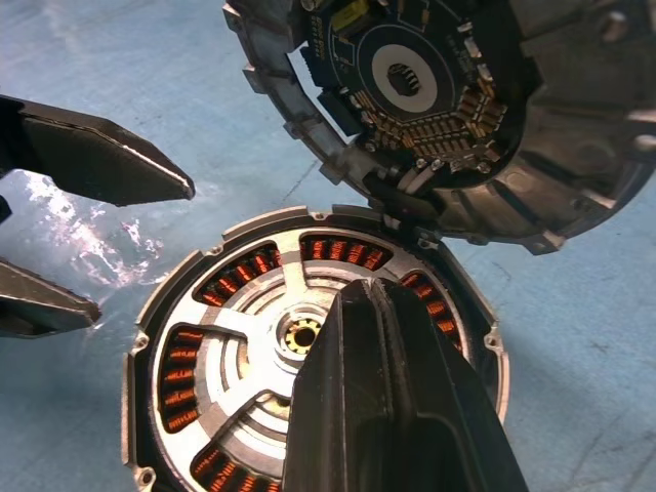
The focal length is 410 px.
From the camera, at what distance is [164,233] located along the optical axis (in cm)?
17.4

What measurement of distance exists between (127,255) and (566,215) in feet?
0.516

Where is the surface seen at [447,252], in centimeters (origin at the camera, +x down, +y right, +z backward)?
(0.2, 3.6, -11.5)

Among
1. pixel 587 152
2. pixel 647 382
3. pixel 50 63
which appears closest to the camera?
pixel 587 152

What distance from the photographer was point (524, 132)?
6.9 cm

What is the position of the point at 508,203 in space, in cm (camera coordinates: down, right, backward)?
(-0.9, 3.9, -8.3)

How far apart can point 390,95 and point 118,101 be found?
20.9 cm

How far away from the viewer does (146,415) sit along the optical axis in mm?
97

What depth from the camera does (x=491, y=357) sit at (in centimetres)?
9.7

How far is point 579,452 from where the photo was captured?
0.372ft

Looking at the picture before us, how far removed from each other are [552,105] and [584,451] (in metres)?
0.103

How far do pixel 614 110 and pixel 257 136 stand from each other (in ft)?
0.578

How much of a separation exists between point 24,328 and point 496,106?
114mm

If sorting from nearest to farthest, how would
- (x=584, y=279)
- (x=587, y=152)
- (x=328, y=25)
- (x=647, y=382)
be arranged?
(x=587, y=152) < (x=328, y=25) < (x=647, y=382) < (x=584, y=279)

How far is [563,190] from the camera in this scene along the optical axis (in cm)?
7.1

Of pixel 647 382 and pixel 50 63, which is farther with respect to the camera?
pixel 50 63

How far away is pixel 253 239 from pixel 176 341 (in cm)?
3.7

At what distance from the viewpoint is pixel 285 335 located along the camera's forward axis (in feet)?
0.354

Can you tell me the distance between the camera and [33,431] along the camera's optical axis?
0.415 feet

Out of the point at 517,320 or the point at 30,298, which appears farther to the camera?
the point at 517,320

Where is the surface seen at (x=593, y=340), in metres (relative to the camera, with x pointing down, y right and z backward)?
(0.031, 0.090, -0.132)

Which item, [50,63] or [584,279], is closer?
[584,279]

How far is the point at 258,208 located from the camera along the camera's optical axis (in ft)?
0.590
